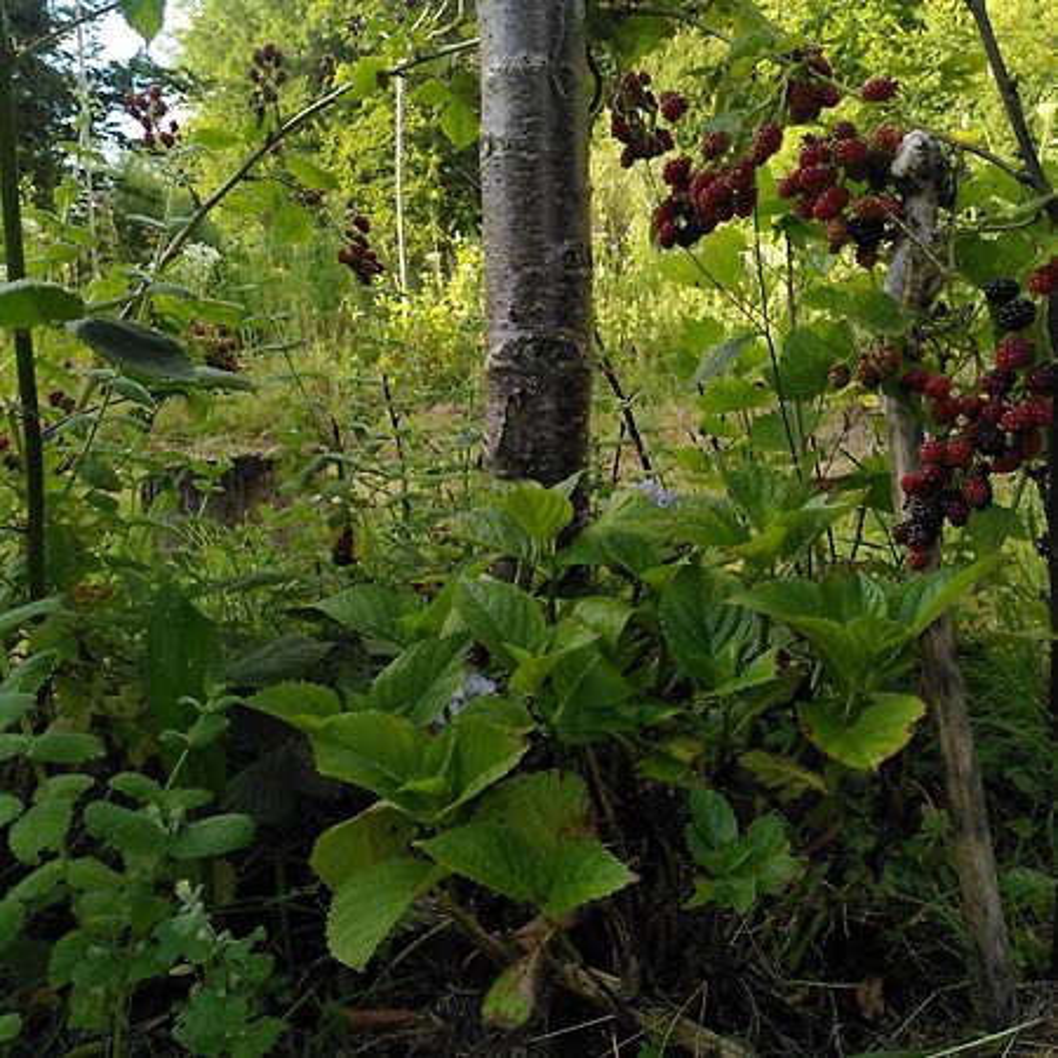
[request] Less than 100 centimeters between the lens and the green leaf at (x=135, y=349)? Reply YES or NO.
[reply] NO
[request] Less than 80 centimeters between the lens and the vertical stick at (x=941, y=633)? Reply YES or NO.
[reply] NO
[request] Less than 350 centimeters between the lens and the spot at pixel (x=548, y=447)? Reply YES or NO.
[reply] YES
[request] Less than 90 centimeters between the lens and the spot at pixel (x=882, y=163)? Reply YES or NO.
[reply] NO
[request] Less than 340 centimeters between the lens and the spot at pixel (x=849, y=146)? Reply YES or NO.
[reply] YES
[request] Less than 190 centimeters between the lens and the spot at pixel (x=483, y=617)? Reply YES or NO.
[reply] YES
